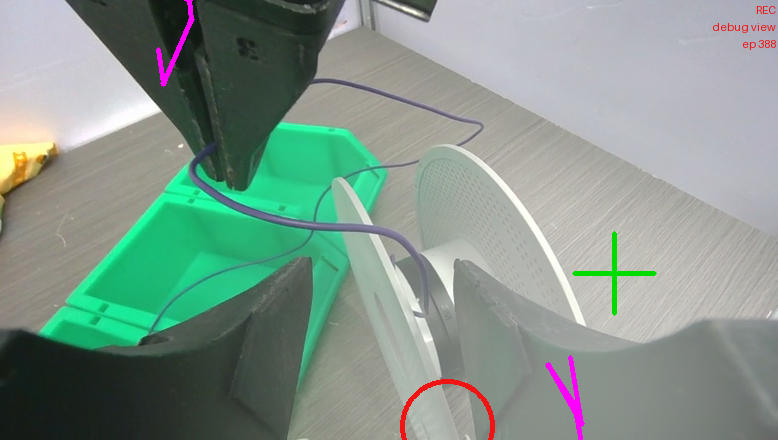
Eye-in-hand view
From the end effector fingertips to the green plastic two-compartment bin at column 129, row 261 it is 28.6 centimeters.
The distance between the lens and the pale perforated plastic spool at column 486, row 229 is 20.6 centimeters.
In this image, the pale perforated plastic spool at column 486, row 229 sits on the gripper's right.
